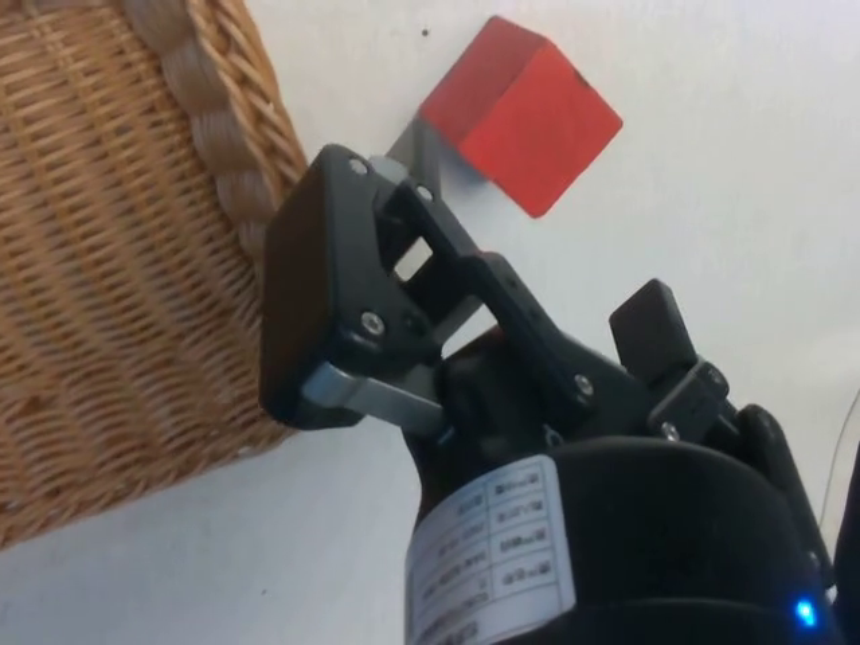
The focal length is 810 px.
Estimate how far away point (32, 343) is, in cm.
31.3
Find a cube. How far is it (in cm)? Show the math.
Position in the image: (520, 116)
Edges: (458, 59), (585, 167)
Size in the image = √((585 - 458)² + (167 - 59)²) = 167 px
Physical size ≈ 6.6 cm
Depth = focal length · physical size / size in the image = 810 · 6.6 / 167 = 32.0 cm
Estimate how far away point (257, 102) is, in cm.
24.6
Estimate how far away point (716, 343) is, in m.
0.447
